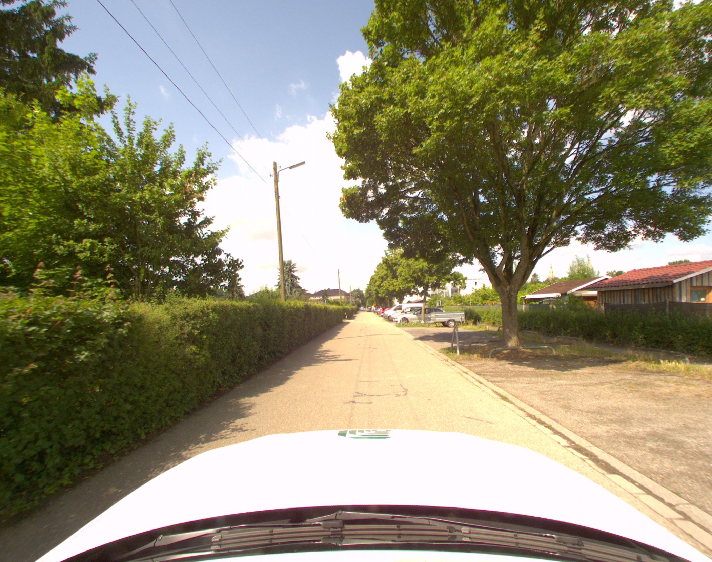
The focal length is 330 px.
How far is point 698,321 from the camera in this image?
909 cm

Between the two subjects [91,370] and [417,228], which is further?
[417,228]

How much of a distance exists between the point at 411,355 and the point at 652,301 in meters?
11.1

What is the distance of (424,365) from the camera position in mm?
8240

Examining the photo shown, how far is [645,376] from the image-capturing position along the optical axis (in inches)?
252

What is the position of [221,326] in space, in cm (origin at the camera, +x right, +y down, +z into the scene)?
(-241, 82, 588)

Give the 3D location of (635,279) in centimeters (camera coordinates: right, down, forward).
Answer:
(1232, -4, 1438)

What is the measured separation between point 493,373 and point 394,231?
30.7 ft

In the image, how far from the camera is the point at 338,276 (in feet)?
167

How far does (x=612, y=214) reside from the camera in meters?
8.98

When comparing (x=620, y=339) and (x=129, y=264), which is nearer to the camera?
(x=129, y=264)

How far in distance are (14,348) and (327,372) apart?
5.48 meters

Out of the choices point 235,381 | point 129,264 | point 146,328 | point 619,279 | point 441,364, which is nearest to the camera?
point 146,328

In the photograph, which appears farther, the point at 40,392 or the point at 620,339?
the point at 620,339

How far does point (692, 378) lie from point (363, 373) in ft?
21.0

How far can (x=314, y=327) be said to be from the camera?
16428mm

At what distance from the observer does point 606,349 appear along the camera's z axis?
10.0 meters

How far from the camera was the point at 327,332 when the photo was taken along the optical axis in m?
20.0

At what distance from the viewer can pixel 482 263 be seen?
10.5 meters

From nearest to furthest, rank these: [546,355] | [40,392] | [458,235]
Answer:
[40,392], [546,355], [458,235]

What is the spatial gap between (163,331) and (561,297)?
18325 mm

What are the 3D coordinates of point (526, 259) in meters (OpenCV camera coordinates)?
(4.84, -0.58, 9.34)

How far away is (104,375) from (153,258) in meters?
4.66
